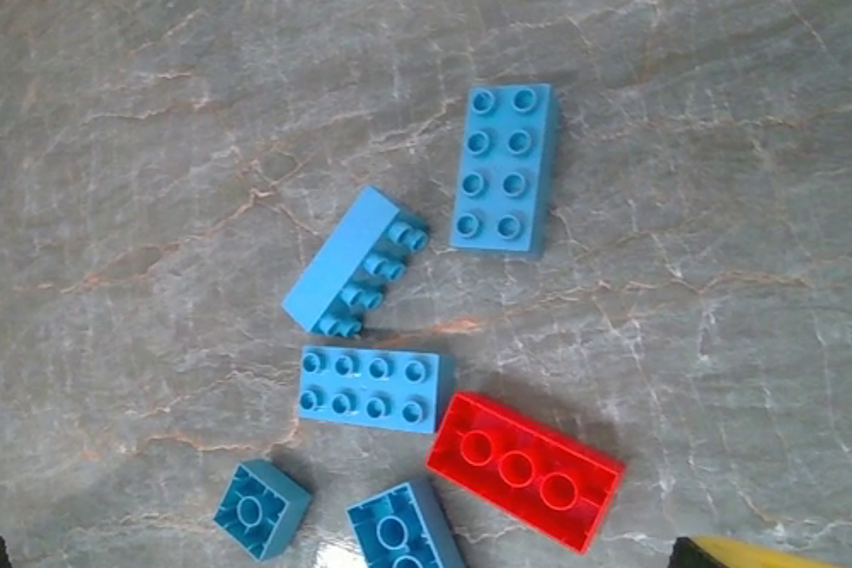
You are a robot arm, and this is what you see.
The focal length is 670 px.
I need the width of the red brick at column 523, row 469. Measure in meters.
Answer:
0.034 m
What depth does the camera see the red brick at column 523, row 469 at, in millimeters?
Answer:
244 mm
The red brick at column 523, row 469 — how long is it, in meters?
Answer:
0.064 m
